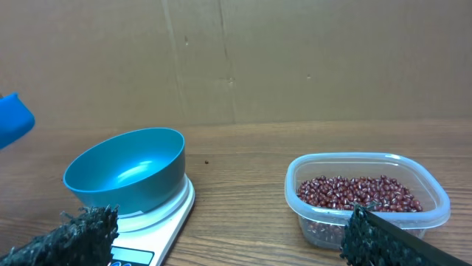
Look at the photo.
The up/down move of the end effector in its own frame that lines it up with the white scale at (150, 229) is 0.18 m down.
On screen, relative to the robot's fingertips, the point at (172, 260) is lower.
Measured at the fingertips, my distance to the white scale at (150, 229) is 0.26 m.
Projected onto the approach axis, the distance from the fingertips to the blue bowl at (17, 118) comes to 0.20 m.
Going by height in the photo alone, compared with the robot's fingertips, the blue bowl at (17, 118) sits higher.
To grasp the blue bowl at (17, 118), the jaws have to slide left.
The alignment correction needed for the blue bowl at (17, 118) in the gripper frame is 0.27 m left and 0.04 m down.
